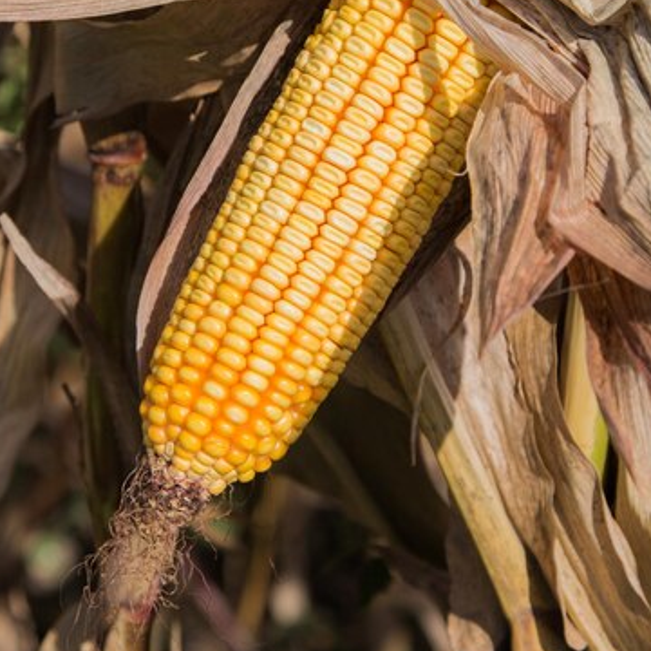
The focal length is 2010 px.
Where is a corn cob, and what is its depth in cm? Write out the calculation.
Pixel: (315, 230)
Endpoints: (188, 476), (431, 2)
Size in pixels = sqrt((431 - 188)^2 + (476 - 2)^2) = 533 px
Physical size ≈ 15.5 cm
Distance from the camera = focal length * physical size / size in pixels = 2010 * 15.5 / 533 = 58.5 cm
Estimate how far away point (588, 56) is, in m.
0.576
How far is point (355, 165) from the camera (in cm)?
58.5
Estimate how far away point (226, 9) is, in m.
0.660
